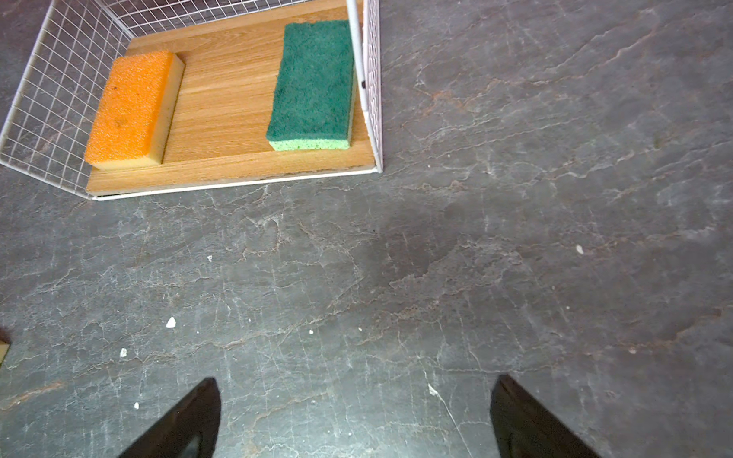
Judge whether point (70, 224) lies more than 64 centimetres away from the camera. Write 1 for yes and 0 for no. -> 0
Give the depth of point (417, 126) relative to the camera. -> around 26.1 centimetres
Distance of point (117, 205) from the lens? -> around 28.6 centimetres
For this image, determine the depth of point (612, 112). -> around 24.0 centimetres
Tell me how far it is between point (117, 205) and point (612, 112). -> around 45.5 centimetres
Note to self: check how much farther point (14, 301) is from the camera than point (681, 377). -> around 8.4 centimetres
How far does the camera sit from point (444, 77)? -> around 27.1 centimetres
